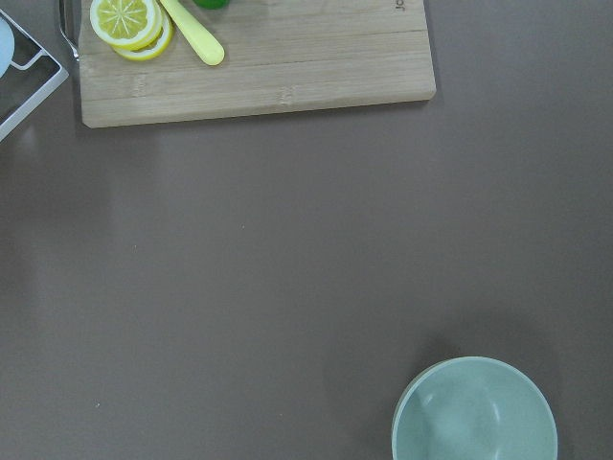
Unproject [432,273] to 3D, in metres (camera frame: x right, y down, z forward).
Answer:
(0.118, 0.038, 0.418)

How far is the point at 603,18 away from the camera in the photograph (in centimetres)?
45.5

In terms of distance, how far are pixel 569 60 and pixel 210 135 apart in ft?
1.204

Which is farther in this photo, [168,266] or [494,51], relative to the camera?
[494,51]

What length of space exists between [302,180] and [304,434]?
230mm

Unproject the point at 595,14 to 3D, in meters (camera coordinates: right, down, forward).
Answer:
(0.297, -0.224, 0.455)

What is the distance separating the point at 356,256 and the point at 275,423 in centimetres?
16.6

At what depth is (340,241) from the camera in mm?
417

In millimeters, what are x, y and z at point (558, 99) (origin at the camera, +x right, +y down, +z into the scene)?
(251, -133, 443)

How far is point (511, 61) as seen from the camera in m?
0.445

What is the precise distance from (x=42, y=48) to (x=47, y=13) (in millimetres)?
42

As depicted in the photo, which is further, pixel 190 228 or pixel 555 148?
pixel 555 148

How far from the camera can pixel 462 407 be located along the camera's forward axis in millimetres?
402

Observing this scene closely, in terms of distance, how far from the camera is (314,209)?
0.419 metres

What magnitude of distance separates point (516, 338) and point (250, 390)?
251 mm

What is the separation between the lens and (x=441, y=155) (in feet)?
1.413

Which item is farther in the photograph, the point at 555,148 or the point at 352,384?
the point at 555,148

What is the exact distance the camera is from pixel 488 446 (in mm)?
397

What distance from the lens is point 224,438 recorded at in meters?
0.393

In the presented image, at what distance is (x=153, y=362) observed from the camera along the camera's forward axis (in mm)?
396

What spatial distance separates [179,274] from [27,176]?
167 mm
